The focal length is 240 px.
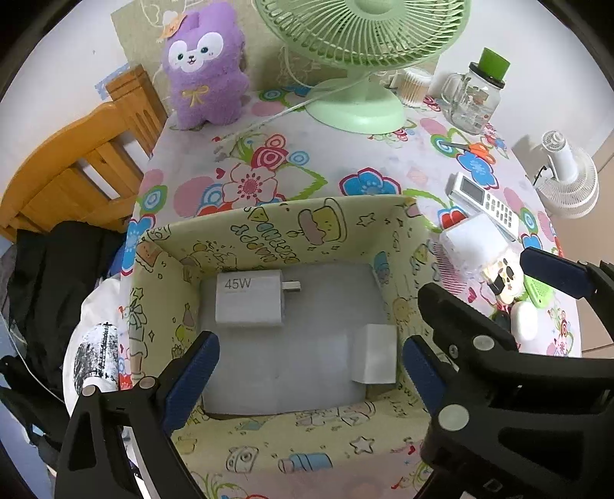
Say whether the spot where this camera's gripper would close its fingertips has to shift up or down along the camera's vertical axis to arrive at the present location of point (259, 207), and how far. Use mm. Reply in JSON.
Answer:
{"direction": "up", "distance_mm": 72}

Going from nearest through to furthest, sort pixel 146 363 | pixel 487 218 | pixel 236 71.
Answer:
pixel 146 363, pixel 487 218, pixel 236 71

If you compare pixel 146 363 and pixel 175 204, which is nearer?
pixel 146 363

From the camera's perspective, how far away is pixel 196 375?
0.278ft

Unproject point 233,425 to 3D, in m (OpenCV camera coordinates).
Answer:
(-0.057, 0.118, 0.143)

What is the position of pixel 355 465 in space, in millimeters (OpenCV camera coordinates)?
(24, 103, 89)

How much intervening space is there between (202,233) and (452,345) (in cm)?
15.1

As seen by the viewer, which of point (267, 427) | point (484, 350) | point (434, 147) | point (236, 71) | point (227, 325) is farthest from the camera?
point (434, 147)

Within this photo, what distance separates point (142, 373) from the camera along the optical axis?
0.355 ft

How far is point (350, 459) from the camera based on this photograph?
9.1 centimetres

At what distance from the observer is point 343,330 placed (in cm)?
20.2

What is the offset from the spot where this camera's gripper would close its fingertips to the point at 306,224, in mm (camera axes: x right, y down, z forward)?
(-2, -64, 24)

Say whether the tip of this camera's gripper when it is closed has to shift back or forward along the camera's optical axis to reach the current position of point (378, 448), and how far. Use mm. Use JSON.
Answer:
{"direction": "back", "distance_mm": 37}

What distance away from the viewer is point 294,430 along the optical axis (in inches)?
5.07

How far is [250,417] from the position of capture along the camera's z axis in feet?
0.53

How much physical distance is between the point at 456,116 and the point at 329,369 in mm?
467

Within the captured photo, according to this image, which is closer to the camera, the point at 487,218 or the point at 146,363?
the point at 146,363

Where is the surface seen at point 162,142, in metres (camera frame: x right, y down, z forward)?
(-0.254, -0.217, 0.306)

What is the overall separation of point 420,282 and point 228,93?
0.35m

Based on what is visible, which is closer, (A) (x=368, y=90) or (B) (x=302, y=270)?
(B) (x=302, y=270)

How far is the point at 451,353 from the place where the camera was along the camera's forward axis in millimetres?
65

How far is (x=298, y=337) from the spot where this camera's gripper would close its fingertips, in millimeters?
75

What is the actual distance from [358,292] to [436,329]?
0.450 ft

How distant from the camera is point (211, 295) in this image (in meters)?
0.21

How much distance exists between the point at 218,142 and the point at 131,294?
0.886ft

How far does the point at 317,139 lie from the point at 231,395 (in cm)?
32.5

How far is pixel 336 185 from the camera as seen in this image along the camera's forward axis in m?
0.26
